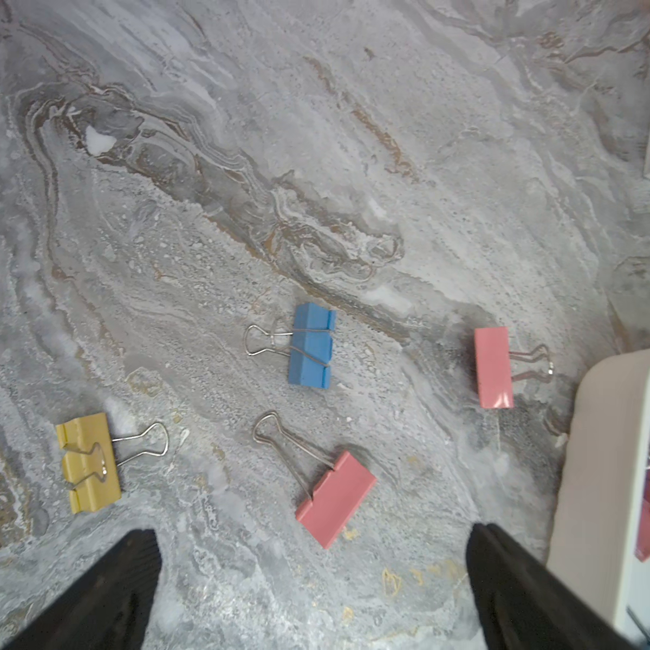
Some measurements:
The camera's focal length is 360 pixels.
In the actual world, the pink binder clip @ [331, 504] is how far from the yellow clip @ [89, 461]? 14.3 centimeters
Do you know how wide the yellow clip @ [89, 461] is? 3.1 centimeters
